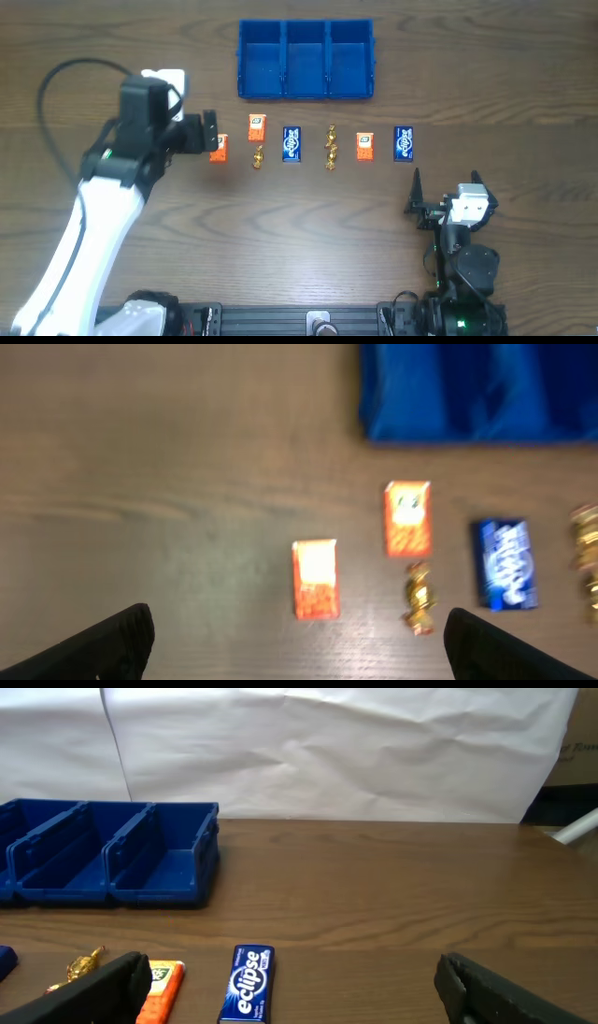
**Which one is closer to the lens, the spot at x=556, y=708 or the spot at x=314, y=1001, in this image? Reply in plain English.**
The spot at x=314, y=1001, I think.

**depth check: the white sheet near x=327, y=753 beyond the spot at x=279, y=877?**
Yes

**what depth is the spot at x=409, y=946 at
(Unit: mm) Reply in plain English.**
It's about 334 mm away.

